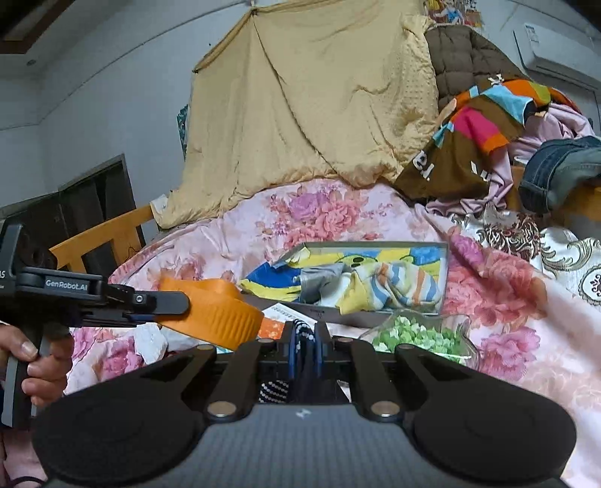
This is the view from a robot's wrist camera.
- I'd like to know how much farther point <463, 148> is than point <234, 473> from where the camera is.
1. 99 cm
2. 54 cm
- 2
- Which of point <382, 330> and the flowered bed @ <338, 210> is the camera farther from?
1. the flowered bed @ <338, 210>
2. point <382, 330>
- 1
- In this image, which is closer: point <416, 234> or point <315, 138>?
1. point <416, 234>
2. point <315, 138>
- 1
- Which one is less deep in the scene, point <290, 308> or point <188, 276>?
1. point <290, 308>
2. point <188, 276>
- 1
